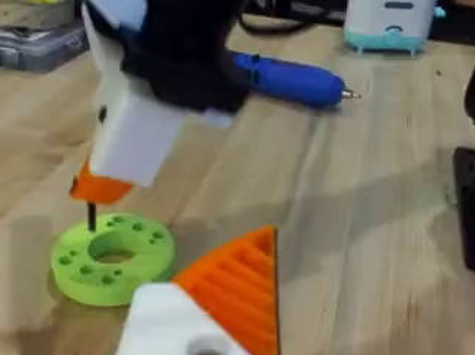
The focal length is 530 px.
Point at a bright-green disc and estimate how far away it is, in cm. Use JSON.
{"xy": [115, 258], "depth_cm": 40.7}
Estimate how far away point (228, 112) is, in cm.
26.3
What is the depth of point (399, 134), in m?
0.613
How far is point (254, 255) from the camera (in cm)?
16.9
